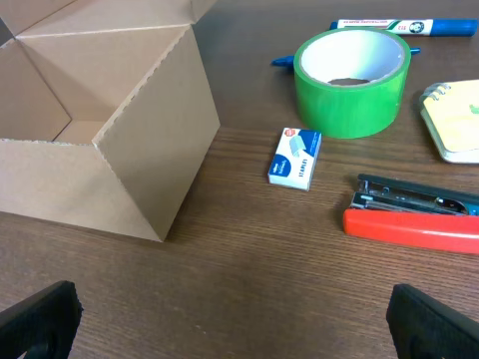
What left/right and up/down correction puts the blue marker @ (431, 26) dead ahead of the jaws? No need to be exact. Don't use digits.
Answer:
Right: twenty centimetres and up: eight centimetres
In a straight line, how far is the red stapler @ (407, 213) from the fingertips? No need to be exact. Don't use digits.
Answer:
Fifteen centimetres
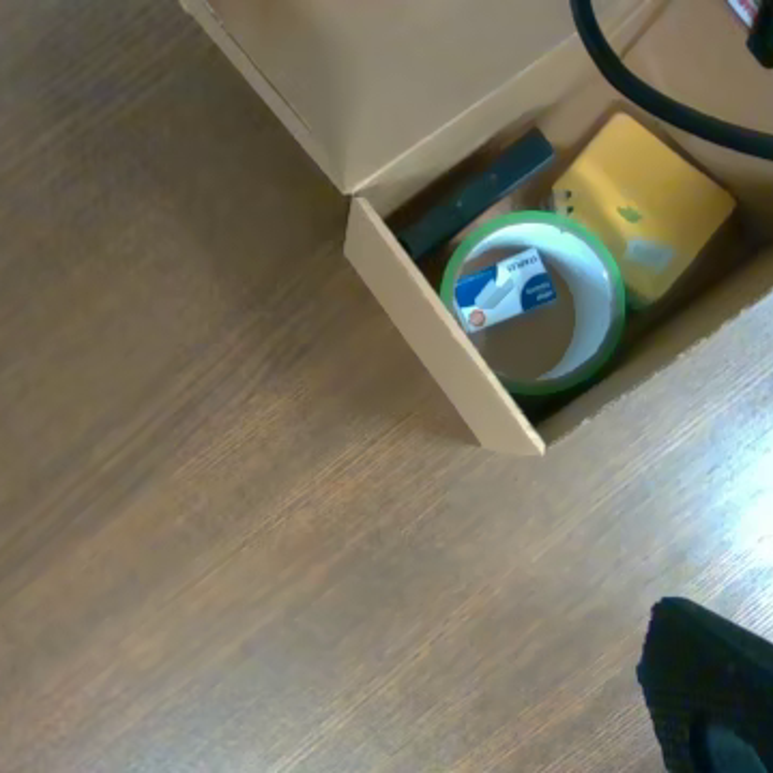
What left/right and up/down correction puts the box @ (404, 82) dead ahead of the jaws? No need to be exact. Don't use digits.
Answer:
Right: four centimetres and up: six centimetres
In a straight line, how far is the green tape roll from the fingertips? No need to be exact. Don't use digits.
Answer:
Thirty centimetres
